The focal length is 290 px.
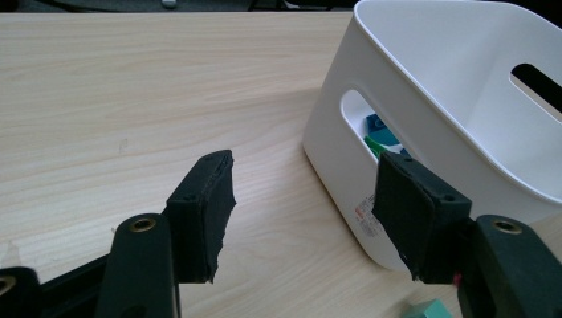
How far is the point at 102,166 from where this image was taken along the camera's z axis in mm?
242

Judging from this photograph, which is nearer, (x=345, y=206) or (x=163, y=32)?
(x=345, y=206)

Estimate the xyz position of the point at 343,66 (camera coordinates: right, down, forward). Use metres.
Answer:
(0.046, -0.068, 0.211)

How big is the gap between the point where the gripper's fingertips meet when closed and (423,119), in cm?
9.0

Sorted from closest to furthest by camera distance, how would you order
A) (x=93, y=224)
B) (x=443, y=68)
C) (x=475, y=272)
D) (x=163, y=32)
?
(x=475, y=272), (x=93, y=224), (x=443, y=68), (x=163, y=32)

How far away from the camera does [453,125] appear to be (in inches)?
5.74

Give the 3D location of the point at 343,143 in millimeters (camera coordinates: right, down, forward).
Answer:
(50, -12, 230)

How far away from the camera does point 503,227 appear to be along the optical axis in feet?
0.210

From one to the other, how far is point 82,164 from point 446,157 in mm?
269

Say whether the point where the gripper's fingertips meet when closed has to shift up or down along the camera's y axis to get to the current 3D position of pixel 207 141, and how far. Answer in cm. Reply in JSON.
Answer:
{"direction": "up", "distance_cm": 2.5}

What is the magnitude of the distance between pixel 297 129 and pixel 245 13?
0.236 m

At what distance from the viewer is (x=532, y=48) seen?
307 millimetres

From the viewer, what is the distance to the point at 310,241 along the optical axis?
0.249 meters

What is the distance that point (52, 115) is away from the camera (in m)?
0.259

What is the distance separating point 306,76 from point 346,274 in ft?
0.843

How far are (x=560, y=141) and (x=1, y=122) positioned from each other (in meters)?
0.534

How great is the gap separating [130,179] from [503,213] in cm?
25.8

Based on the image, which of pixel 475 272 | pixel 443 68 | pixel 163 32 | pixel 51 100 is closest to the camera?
pixel 475 272

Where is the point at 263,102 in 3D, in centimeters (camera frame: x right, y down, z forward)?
(-2.1, -6.6, 33.6)

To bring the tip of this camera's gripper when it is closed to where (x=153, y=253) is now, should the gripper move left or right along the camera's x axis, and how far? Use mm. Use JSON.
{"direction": "left", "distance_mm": 36}

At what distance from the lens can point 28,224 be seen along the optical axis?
0.203m

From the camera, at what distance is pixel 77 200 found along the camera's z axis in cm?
22.1

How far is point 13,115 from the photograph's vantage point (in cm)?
25.0

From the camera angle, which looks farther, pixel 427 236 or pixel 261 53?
pixel 261 53

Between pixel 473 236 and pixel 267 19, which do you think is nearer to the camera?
pixel 473 236

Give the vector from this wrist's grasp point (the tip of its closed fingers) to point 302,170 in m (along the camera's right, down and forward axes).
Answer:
(0.012, 0.004, 0.179)

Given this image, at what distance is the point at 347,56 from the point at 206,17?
0.288 m
